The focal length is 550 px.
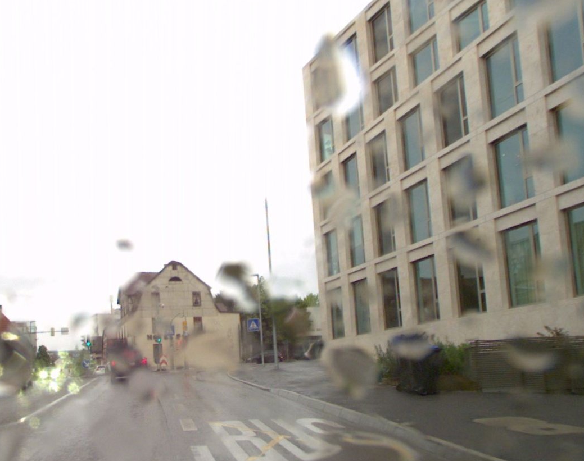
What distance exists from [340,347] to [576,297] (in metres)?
15.5

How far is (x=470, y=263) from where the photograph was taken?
27247mm

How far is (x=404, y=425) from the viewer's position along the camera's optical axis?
8.63 meters

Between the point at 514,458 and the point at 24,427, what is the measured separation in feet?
26.2

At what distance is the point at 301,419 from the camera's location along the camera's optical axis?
10296 millimetres

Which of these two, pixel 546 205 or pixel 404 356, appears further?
pixel 546 205

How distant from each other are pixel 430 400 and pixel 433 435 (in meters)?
3.54

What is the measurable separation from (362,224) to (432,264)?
650 cm

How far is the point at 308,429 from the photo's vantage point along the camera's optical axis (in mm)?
9035

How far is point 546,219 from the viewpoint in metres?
23.7

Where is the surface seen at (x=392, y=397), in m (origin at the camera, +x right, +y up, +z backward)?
(2.04, -3.56, -12.12)

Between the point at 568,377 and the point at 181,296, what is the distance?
52558 millimetres

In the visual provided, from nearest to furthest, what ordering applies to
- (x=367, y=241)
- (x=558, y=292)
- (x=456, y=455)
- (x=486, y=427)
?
(x=456, y=455) → (x=486, y=427) → (x=558, y=292) → (x=367, y=241)

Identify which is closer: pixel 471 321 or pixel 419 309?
pixel 471 321

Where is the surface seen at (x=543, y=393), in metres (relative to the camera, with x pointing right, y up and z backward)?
(5.22, -3.60, -13.11)

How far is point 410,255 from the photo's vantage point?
99.7ft

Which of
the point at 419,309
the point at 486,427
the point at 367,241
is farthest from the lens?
the point at 367,241

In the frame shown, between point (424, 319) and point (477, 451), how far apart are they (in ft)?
77.0

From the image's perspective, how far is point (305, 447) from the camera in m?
7.45

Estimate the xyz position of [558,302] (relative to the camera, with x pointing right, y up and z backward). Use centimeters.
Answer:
(926, -286, -2278)

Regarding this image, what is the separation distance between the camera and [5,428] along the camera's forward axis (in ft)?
29.6

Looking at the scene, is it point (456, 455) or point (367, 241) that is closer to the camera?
point (456, 455)

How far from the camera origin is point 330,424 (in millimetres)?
9690
